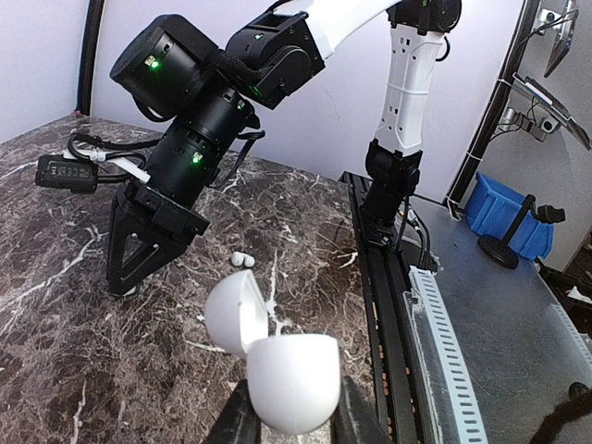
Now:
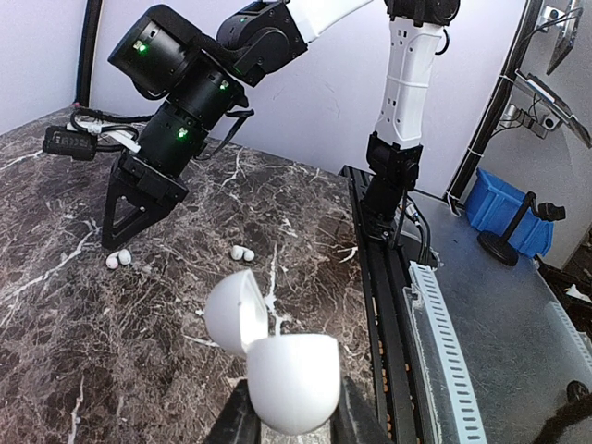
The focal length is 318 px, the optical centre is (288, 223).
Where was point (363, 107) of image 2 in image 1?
[362, 114]
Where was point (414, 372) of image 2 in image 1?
[415, 375]
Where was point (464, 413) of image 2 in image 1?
[465, 416]
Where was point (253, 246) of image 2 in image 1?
[254, 252]
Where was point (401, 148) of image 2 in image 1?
[404, 155]
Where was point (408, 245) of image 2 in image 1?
[408, 250]
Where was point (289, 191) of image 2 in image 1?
[290, 197]
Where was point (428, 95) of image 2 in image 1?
[428, 102]
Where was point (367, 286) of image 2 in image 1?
[367, 291]
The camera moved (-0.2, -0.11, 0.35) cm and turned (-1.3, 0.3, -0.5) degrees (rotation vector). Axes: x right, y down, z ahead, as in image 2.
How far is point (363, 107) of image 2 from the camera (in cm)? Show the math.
In image 1: (362, 114)
Lens distortion: too large to triangulate
Estimated depth ≈ 67.3 cm
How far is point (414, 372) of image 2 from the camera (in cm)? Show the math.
In image 1: (415, 375)
Lens distortion: too large to triangulate
Estimated depth ≈ 28.5 cm
